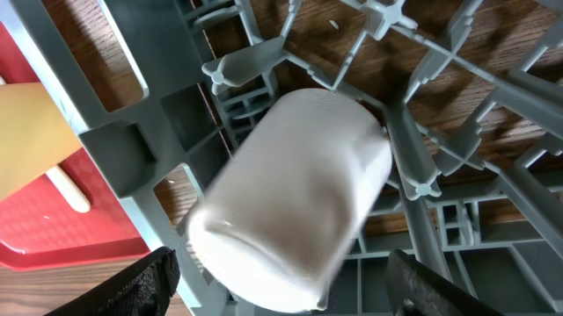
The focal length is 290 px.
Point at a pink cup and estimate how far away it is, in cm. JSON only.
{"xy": [290, 193], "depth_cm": 10.3}
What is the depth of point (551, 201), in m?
0.128
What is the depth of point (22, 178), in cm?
18.1
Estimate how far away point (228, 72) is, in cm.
9.0
